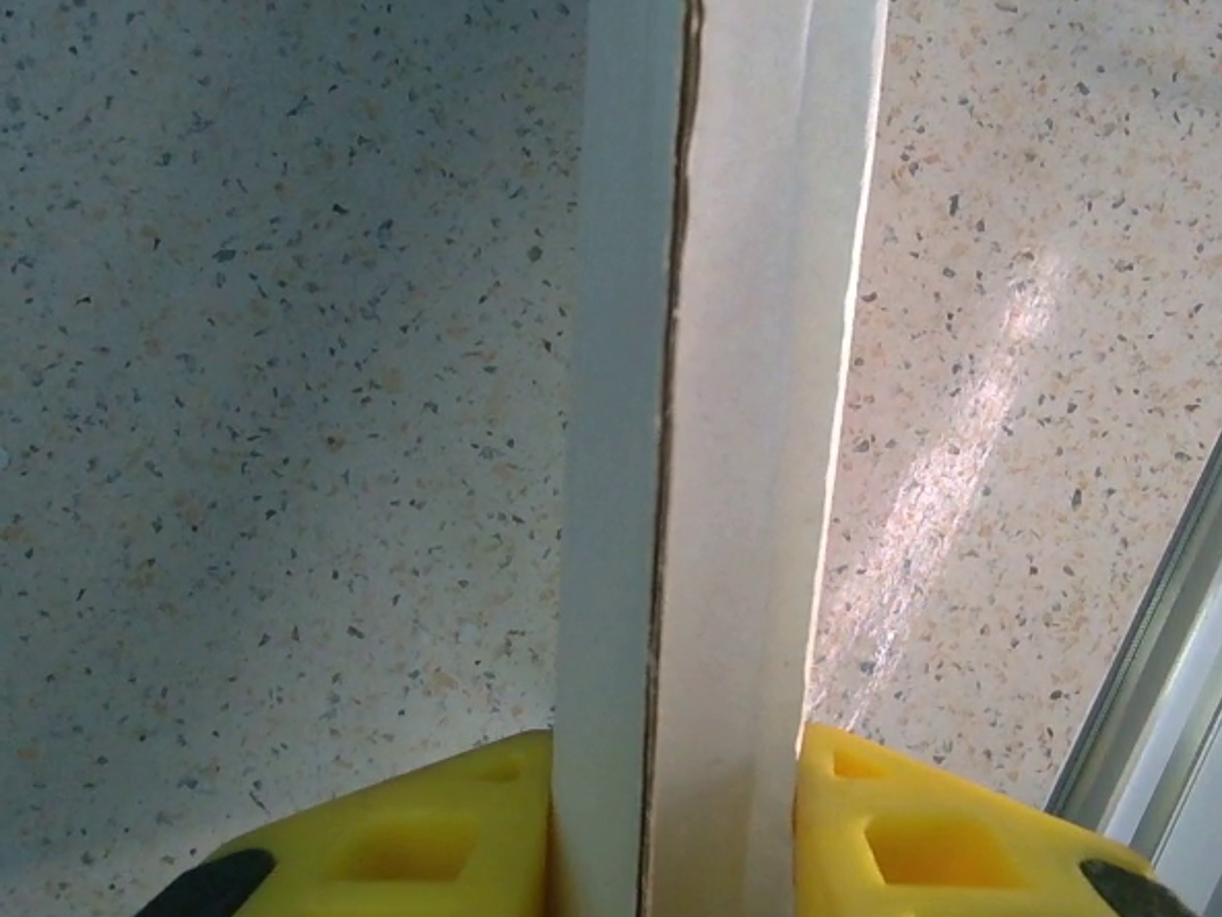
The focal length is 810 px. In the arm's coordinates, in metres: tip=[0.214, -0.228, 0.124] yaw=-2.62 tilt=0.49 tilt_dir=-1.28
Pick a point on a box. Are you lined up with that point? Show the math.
Box: at (713, 397)
Where the gripper would land: (671, 773)
Offset right in the image ~ 0.000 m
Offset up in the image ~ 0.040 m
Image right, in the arm's axes = (cos(yaw), sin(yaw)) = (cos(-2.62), sin(-2.62)) = (-0.867, -0.498)
Image up, in the arm's axes = (-sin(yaw), cos(yaw)) = (0.498, -0.867)
Move = offset right * image right + offset up * image up = 0.000 * (-0.867, -0.498) + 0.040 * (0.498, -0.867) = (0.020, -0.035) m
Goal = tip + move = (0.214, -0.228) + (0.020, -0.035) = (0.234, -0.263) m
Distance to move = sqrt(0.020**2 + (-0.035)**2) = 0.040 m
Lined up (within 0.02 m)? 0.040 >= 0.02, so no
